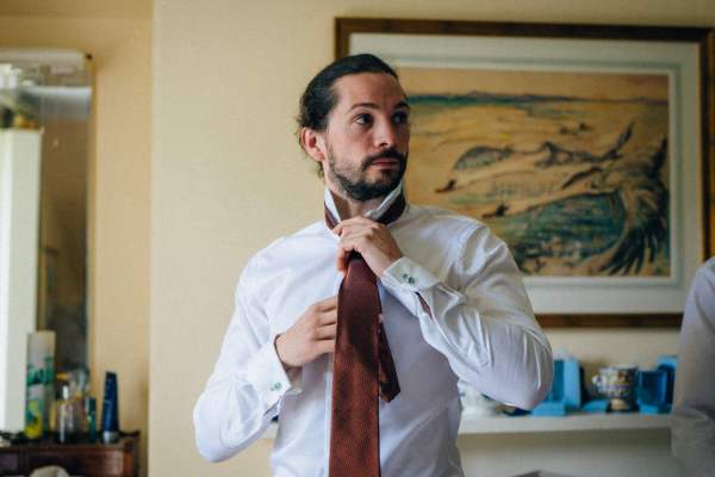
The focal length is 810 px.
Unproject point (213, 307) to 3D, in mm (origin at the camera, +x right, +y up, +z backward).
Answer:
(-518, -247, -2936)

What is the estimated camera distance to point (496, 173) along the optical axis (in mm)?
3055

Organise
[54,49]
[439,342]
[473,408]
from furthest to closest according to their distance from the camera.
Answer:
[54,49] → [473,408] → [439,342]

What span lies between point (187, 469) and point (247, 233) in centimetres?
87

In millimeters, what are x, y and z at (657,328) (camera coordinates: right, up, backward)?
(1136, -341, -3082)

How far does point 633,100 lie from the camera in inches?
123

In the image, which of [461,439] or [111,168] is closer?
[461,439]

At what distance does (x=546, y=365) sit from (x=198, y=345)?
172 centimetres

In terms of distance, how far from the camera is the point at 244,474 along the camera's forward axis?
2914mm

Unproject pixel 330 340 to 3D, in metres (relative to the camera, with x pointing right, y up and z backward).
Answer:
(-0.05, -0.19, -1.51)

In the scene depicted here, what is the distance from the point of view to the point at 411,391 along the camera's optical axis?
1.56m

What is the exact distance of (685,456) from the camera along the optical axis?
1.95 metres

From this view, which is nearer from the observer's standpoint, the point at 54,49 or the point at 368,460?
the point at 368,460

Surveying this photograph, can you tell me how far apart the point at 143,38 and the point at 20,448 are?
177 cm

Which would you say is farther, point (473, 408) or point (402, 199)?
point (473, 408)

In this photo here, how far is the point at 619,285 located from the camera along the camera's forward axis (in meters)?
3.06

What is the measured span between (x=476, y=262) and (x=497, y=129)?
1.54 metres

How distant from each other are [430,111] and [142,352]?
63.4 inches

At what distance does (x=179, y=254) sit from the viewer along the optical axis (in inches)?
115

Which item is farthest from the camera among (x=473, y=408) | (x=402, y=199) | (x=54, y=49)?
(x=54, y=49)

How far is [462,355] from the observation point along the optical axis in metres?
1.43

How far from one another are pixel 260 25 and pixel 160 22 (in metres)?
0.36

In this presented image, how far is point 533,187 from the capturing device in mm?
3066
